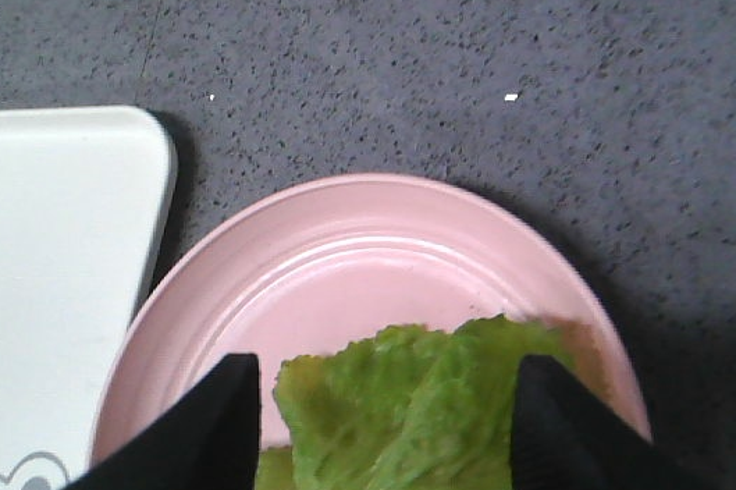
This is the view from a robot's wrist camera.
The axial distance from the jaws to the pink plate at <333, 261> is 14.6 cm.
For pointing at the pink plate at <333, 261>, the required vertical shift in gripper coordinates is down.
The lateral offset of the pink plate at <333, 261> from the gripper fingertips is 2.1 cm to the left.
